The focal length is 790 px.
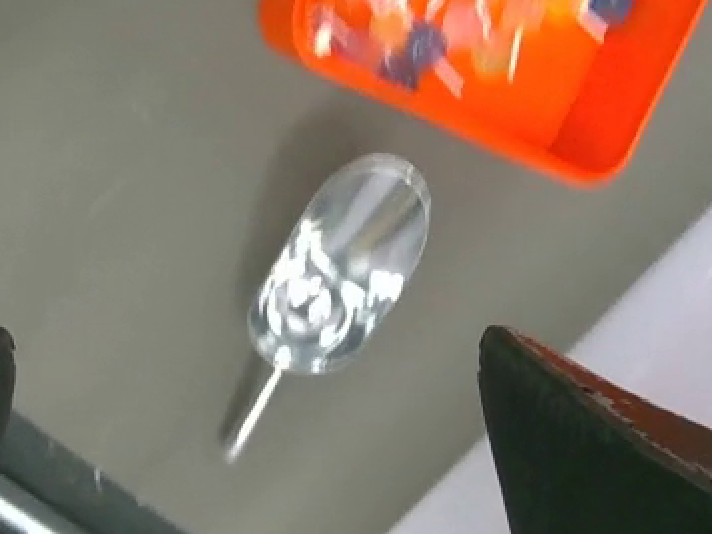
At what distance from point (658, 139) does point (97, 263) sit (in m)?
0.329

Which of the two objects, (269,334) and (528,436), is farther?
(269,334)

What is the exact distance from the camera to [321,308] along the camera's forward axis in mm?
402

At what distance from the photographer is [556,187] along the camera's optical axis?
0.461 metres

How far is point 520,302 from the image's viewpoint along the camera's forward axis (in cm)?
47.7

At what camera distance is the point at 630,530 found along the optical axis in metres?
0.094

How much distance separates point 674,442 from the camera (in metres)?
0.095

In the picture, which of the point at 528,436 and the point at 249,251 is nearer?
the point at 528,436

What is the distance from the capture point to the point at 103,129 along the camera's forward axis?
34.6cm

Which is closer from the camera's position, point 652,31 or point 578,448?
point 578,448

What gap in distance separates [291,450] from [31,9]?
269 millimetres

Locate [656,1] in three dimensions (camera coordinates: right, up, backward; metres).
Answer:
(0.151, 0.135, -0.411)

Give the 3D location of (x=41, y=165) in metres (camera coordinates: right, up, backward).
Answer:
(-0.142, 0.046, -0.340)

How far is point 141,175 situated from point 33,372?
11.1 cm

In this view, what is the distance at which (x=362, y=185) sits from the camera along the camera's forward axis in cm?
40.7

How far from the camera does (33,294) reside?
1.173ft

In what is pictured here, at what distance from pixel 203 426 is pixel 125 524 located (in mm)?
73

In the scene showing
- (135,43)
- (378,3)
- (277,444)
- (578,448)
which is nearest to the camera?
(578,448)

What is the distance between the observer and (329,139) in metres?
0.394

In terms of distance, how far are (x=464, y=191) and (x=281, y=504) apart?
206 millimetres

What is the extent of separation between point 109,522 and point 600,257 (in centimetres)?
32.4

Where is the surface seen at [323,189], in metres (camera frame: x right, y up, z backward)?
(-0.017, 0.039, -0.400)

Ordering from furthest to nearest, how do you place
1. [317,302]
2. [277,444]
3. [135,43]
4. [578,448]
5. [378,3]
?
[277,444] → [317,302] → [378,3] → [135,43] → [578,448]
